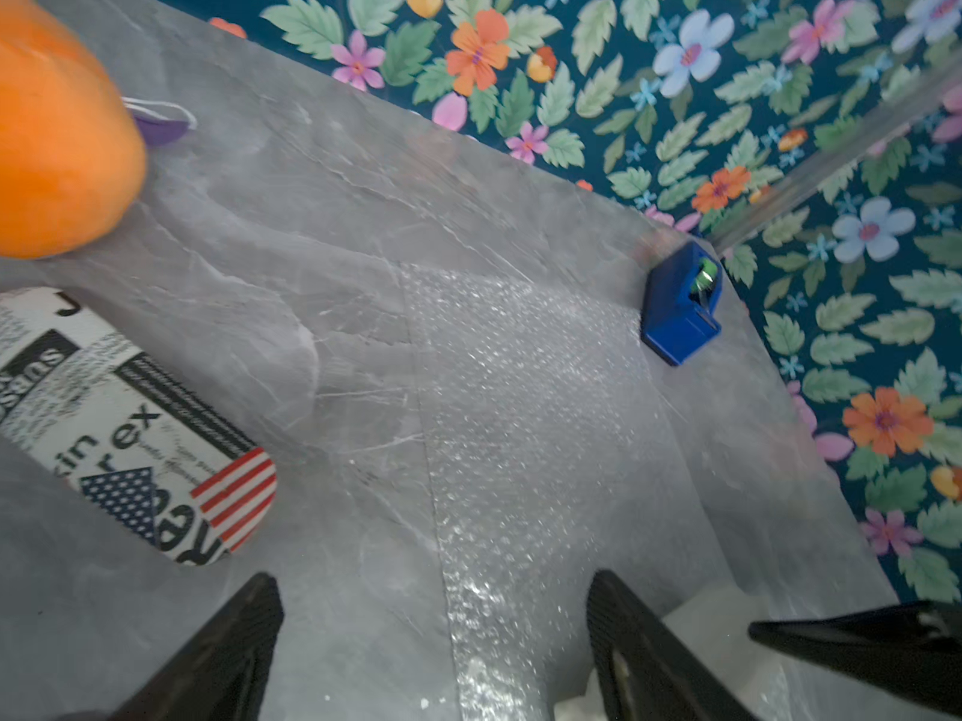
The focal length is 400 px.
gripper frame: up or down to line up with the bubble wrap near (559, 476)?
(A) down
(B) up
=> (A)
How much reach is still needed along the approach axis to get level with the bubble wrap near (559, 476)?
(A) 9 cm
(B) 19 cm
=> (B)
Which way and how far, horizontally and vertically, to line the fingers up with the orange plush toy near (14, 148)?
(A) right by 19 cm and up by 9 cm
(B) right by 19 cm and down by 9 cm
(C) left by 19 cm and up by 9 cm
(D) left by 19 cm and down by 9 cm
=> (C)
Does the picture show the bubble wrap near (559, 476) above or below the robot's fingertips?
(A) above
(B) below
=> (A)
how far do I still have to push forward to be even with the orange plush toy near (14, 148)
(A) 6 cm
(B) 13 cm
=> (B)
